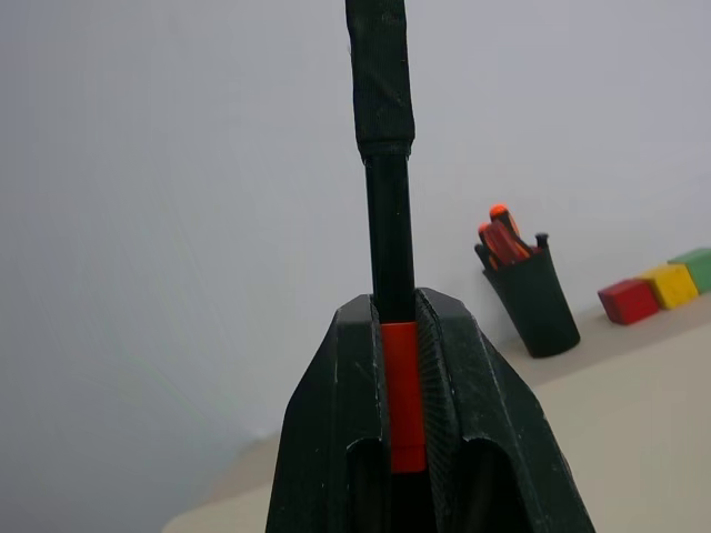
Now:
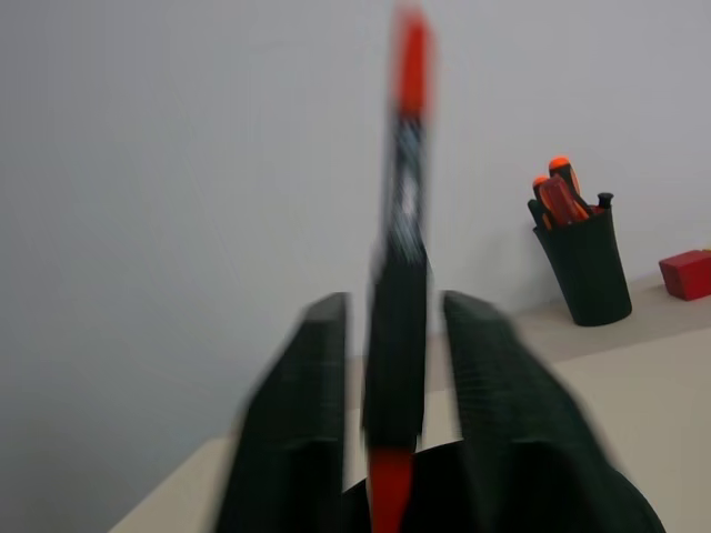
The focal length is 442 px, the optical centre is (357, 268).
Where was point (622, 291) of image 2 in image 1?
[568, 320]
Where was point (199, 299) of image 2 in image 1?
[163, 368]
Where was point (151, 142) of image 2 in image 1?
[112, 216]
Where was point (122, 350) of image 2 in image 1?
[81, 430]
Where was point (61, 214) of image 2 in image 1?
[16, 292]
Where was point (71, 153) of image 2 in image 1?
[29, 231]
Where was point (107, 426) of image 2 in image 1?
[61, 520]
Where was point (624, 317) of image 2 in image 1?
[574, 345]
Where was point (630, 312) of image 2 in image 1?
[578, 341]
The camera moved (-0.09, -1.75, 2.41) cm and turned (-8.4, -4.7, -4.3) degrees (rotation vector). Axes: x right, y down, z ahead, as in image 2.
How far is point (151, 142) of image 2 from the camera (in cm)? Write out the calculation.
Match in image 1: (112, 216)
Lens distortion: small
Corrected for the turn = (112, 216) rotated by (8.4, 4.7, 4.3) degrees = (158, 135)
Parallax in x = 158 - 151 = 7 px, too small to triangulate
Depth ≈ 75.9 cm
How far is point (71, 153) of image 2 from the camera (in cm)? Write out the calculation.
Match in image 1: (29, 231)
Lens distortion: small
Corrected for the turn = (29, 231) rotated by (8.4, 4.7, 4.3) degrees = (80, 146)
Parallax in x = 80 - 71 = 9 px, too small to triangulate
Depth ≈ 77.9 cm
